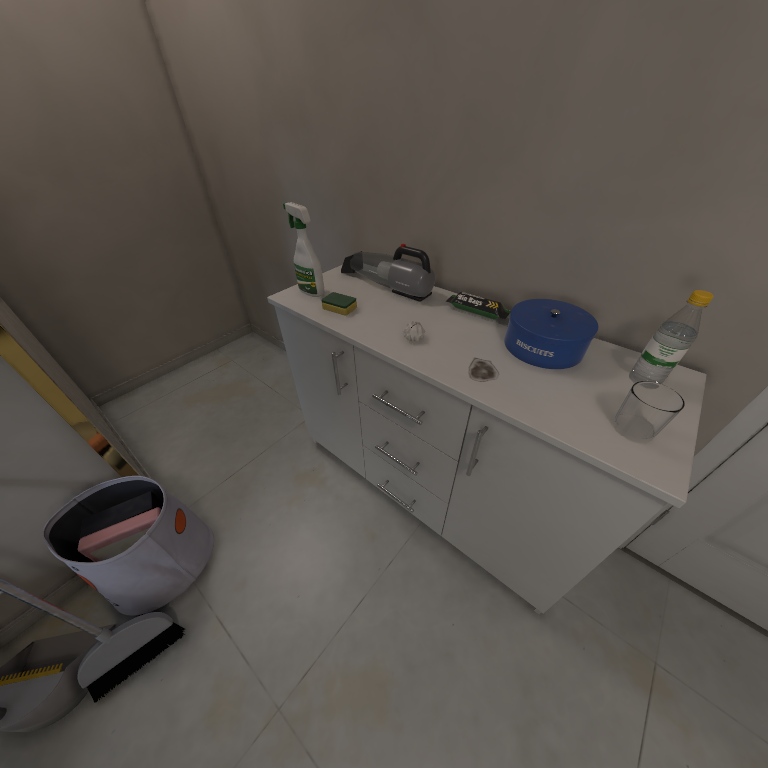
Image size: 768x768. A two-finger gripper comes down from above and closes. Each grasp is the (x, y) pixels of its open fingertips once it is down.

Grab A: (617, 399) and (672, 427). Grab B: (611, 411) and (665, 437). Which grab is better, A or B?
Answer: A

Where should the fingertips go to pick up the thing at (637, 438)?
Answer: [[618, 403], [670, 428]]

